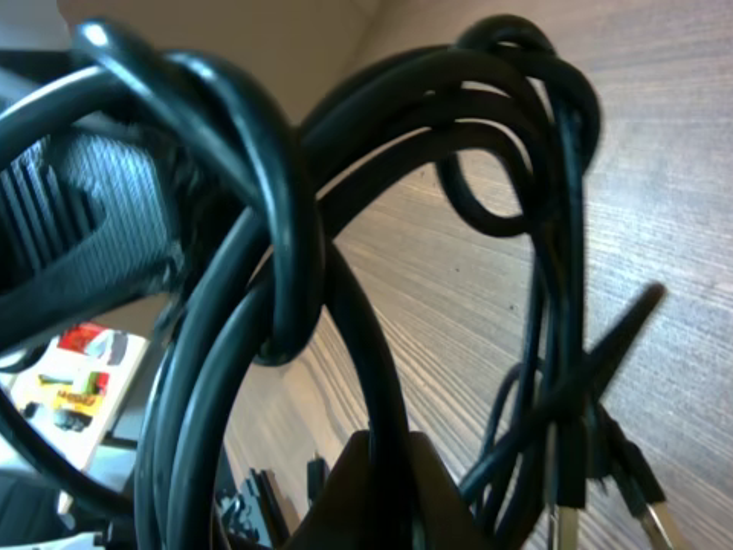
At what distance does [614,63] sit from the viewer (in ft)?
1.201

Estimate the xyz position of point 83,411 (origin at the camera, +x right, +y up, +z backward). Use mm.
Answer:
(-1157, -560, -2080)

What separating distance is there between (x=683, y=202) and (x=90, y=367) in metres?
2.308

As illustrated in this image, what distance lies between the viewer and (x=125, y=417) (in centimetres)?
217.8

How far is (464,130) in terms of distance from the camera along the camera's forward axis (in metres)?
0.086

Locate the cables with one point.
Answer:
[293, 260]

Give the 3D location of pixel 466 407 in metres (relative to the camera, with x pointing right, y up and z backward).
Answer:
(0.074, -0.097, -0.361)

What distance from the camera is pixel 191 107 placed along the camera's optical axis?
2.56 inches

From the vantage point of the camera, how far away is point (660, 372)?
10.17 inches

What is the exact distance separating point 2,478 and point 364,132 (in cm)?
283.7

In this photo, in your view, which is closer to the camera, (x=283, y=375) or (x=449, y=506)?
(x=449, y=506)

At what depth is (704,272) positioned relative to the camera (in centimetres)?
25.7

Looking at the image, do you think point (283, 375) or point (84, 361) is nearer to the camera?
point (283, 375)

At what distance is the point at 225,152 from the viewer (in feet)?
0.217

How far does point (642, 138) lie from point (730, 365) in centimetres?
16.4

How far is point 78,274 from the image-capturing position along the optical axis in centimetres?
9.0

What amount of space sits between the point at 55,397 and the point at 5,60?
7.891 ft
